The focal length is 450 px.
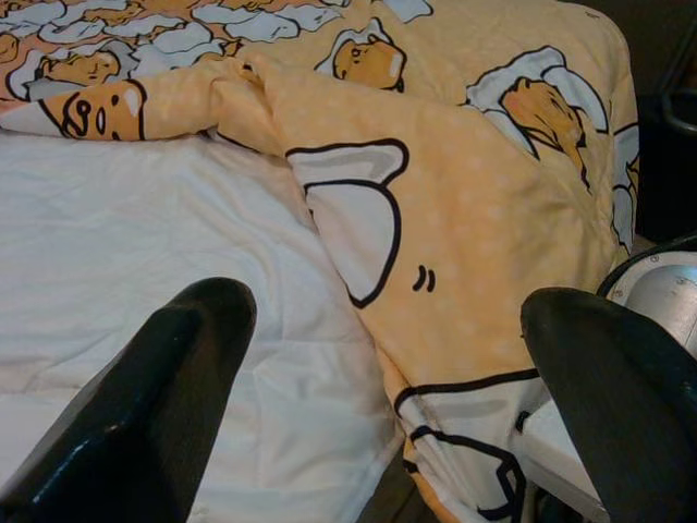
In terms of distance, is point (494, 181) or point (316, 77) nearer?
point (494, 181)

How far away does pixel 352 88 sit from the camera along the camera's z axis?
436 millimetres

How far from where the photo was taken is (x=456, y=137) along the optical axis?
37.3 cm

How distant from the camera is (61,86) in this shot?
54.6cm

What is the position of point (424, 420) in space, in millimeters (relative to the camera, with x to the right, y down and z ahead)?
(47, 102, 286)

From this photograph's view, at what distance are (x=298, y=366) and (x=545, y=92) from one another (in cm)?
48.4

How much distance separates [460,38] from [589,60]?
0.630 ft

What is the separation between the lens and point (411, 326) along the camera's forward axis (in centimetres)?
31.9

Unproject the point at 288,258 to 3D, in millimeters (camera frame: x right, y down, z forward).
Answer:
(-53, -4, 363)

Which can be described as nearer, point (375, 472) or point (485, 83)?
point (375, 472)

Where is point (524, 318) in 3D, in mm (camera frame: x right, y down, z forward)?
(42, 14, 107)

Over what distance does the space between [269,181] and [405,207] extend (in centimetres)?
14.8

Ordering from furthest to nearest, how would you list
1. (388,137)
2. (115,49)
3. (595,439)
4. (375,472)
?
(115,49) → (388,137) → (375,472) → (595,439)

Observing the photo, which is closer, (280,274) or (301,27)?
(280,274)

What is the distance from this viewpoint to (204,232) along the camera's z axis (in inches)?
14.98

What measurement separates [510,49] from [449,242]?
41.9 centimetres

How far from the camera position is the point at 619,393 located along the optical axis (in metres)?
0.070

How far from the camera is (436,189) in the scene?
1.182ft

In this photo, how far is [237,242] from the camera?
0.372m

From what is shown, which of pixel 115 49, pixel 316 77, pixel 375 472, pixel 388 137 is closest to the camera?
pixel 375 472

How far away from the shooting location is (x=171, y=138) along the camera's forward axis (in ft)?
1.571

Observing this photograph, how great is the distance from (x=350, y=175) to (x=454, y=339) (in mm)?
165

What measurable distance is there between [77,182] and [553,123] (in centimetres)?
53.2
